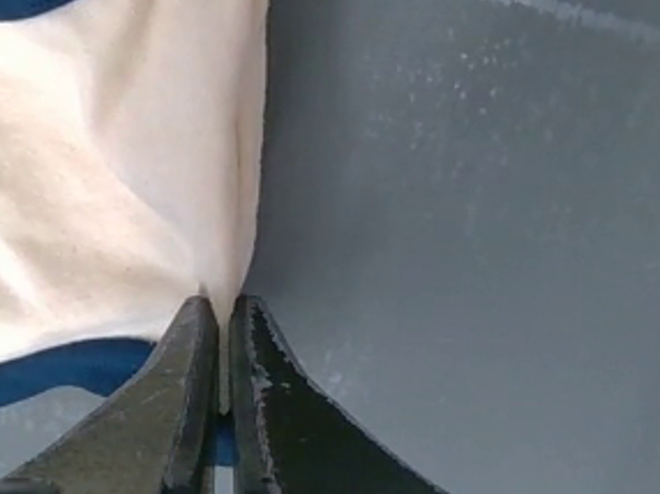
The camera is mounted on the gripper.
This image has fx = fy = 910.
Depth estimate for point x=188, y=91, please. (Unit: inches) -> The camera is 5.3 in from point x=188, y=91.
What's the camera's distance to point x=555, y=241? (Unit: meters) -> Close to 0.166 m.
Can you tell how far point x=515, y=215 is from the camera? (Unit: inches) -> Maybe 6.4 in.
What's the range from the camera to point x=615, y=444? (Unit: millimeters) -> Somewhere near 192 mm.
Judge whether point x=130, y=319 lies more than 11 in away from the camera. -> No
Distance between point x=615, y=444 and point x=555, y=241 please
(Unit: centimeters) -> 5.2 cm
